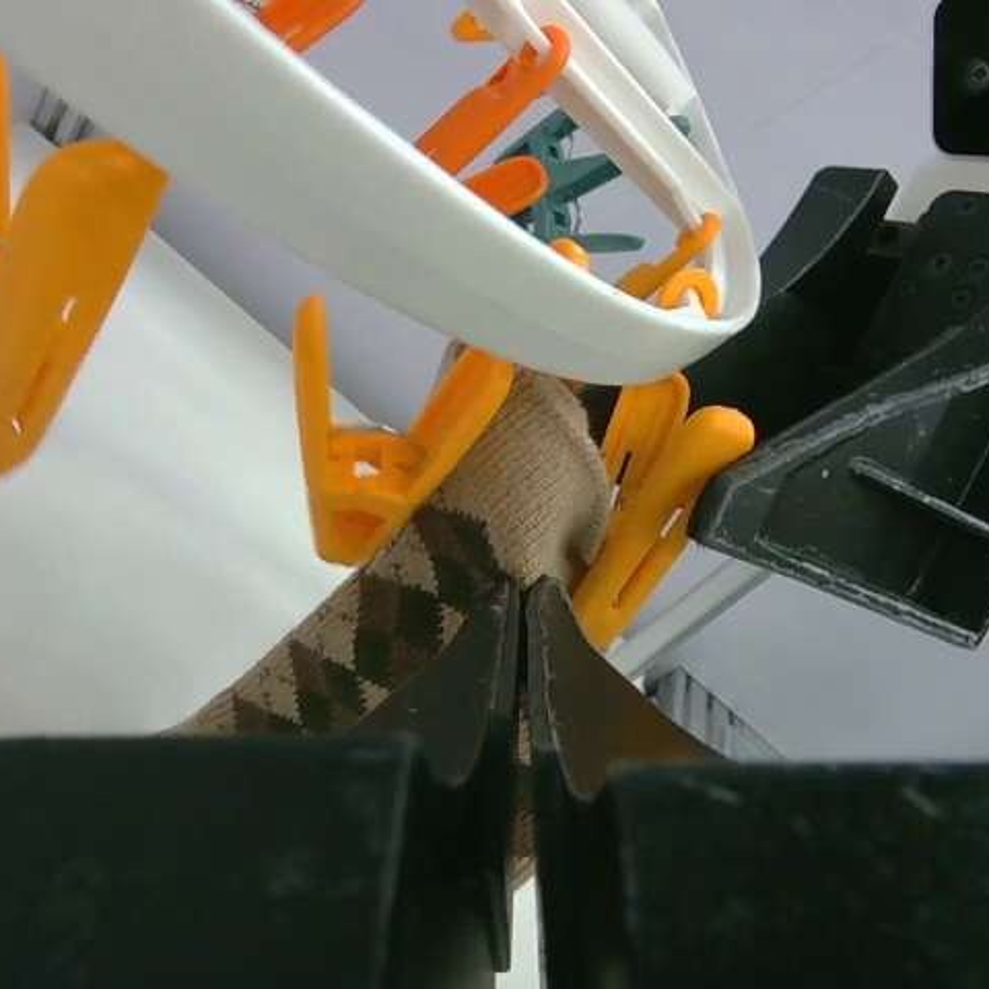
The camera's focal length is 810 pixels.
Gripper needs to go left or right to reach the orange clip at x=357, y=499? Left.
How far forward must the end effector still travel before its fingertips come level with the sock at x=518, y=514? About 6 mm.
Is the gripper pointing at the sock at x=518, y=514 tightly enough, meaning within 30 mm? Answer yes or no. Yes.
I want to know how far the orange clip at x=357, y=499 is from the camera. About 142 mm.
